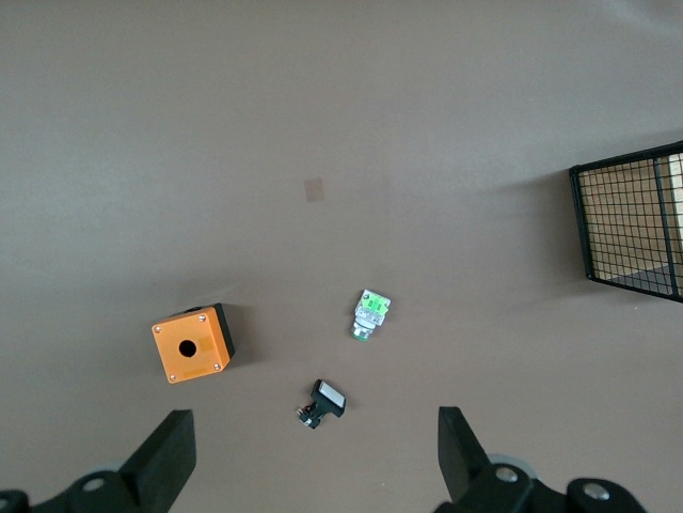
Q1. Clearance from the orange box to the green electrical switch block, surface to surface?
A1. 16.0 cm.

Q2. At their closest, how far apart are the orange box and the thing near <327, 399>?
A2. 11.5 cm.

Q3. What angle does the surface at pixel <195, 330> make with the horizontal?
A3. 1°.

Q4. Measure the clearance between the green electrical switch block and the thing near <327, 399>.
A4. 7.8 cm.

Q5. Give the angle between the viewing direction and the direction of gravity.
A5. 6°.

